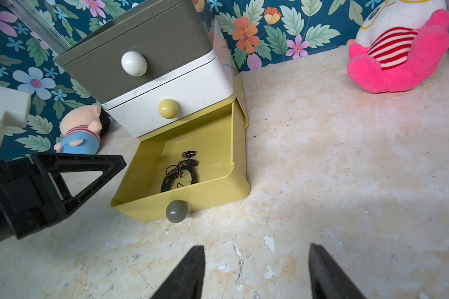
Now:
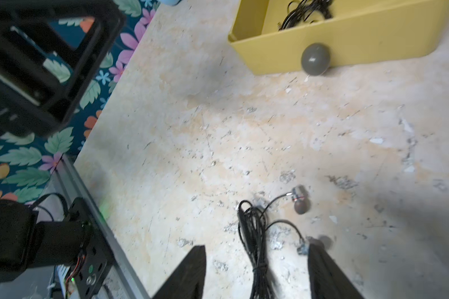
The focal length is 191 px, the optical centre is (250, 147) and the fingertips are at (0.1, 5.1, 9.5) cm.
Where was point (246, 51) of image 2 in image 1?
[128, 210]
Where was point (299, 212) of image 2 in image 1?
out of view
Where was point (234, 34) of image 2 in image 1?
[116, 199]
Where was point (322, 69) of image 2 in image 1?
[183, 216]
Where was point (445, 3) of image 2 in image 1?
[230, 178]
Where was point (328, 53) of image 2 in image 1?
[185, 205]
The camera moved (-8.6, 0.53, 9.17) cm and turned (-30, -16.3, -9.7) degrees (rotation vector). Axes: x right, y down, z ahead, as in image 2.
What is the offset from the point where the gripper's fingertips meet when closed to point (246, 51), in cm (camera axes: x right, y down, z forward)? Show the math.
In image 1: (128, 210)
Lens distortion: small
Corrected for the turn = (128, 210) rotated by (30, 16.3, 9.7) degrees = (196, 91)
Shift in x = 196 - 246 = -50 px
Pixels from centre = 196 - 250 = -54 px
Depth = (focal length × move right - pixels from centre × move ahead) / shift = (191 × (-8.6) - (-54) × 9.17) / (-50) = (-1642.6 - (-495.18)) / (-50) = -1147.42 / (-50) = 22.9 cm
Right of the camera ≈ -0.5 cm
Down from the camera ≈ -10.7 cm
From the fingertips = (right, down, depth) - fingertips = (-0.5, -10.7, 22.9) - (0.1, 5.1, 9.5) = (-0.6, -15.8, 13.4) cm
Would closing now pinch that exact spot? no
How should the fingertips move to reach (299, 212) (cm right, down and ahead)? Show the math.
In image 1: out of view, so can't triangulate
Depth ≈ 17.5 cm
Right of the camera ≈ 4.4 cm
Down from the camera ≈ 5.6 cm
From the fingertips = (right, down, depth) - fingertips = (4.4, 5.6, 17.5) - (0.1, 5.1, 9.5) = (4.3, 0.5, 8.0) cm
Would closing now pinch that exact spot? no
